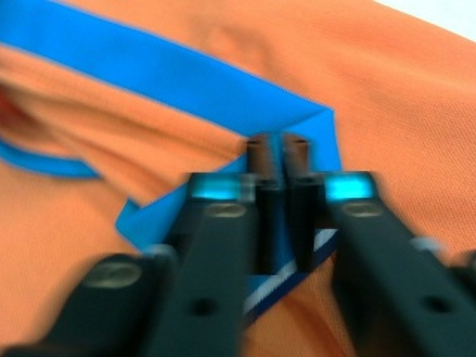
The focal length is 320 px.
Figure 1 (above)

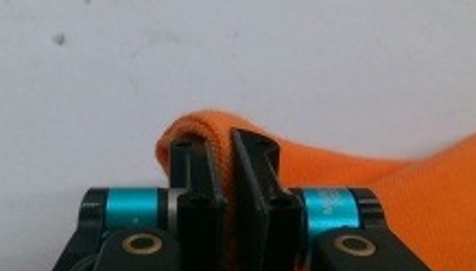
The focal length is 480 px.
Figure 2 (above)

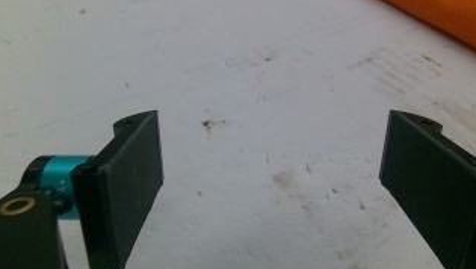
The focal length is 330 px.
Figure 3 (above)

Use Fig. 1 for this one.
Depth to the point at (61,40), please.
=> 5.7 in
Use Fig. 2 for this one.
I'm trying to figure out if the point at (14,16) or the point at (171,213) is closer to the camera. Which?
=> The point at (171,213)
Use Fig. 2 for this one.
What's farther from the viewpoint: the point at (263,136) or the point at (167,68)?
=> The point at (167,68)
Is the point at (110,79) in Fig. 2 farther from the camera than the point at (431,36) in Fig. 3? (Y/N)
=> N
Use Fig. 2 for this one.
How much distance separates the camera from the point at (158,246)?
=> 2.8 in
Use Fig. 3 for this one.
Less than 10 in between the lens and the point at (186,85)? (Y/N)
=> Y
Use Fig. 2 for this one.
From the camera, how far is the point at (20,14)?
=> 7.5 in
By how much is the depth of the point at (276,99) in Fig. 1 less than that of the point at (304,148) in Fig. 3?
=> 1.8 in
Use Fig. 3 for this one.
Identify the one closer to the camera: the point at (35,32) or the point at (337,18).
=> The point at (35,32)
